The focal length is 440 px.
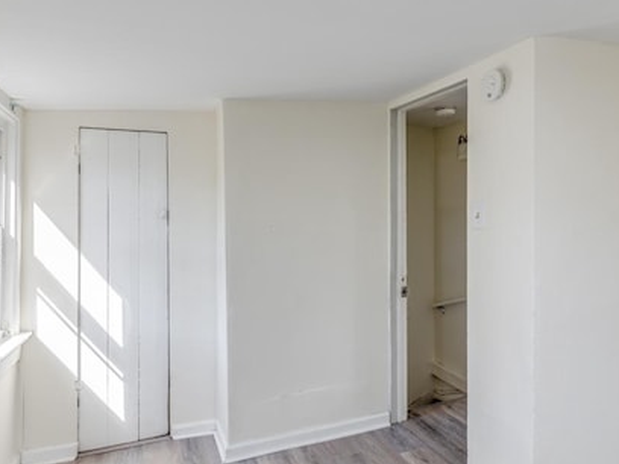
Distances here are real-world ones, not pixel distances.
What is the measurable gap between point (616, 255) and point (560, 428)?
83 centimetres

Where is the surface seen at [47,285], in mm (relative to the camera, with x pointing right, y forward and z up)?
(-1613, 2885, -335)

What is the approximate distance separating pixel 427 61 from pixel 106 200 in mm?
2162

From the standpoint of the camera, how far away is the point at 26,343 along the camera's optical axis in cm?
284

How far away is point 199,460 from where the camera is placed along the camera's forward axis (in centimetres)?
275

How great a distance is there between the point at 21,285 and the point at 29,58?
1.46 meters

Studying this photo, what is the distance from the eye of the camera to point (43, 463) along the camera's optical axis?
2828mm

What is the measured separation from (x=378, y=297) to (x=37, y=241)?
220 centimetres

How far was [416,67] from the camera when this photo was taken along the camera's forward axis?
2.19 metres

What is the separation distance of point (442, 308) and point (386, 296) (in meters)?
0.99

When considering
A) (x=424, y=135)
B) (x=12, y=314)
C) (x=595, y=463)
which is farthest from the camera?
(x=424, y=135)

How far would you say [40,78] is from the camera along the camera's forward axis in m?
2.29

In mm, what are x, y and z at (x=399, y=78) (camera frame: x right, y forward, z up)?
(506, 2374, 850)

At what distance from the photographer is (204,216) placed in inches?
122

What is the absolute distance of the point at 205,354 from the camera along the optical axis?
3104 mm

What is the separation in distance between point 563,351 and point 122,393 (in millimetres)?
2654

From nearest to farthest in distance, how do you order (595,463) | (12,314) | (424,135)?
(595,463) → (12,314) → (424,135)

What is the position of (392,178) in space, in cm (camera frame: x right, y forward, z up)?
(59, 301, 38)

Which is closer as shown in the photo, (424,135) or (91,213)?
(91,213)

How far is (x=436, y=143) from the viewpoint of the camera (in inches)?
148

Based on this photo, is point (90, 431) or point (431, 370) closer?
point (90, 431)

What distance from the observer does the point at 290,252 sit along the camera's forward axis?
2.85 meters

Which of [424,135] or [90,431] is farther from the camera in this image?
[424,135]
